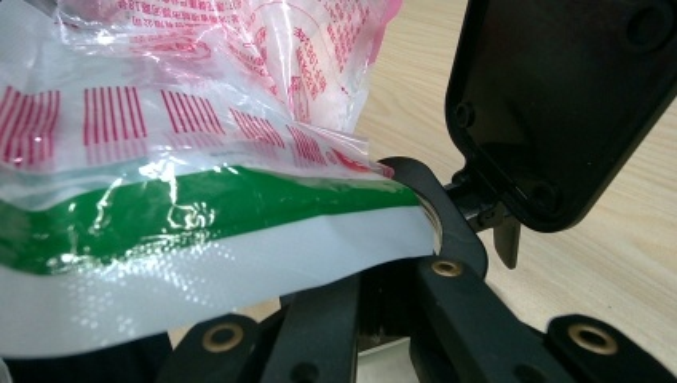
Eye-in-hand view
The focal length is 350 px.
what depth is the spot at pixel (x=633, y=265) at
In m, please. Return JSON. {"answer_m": 0.182}
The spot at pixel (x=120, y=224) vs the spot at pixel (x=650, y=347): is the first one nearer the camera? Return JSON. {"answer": true}
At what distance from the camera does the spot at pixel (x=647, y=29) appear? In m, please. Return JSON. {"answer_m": 0.070}
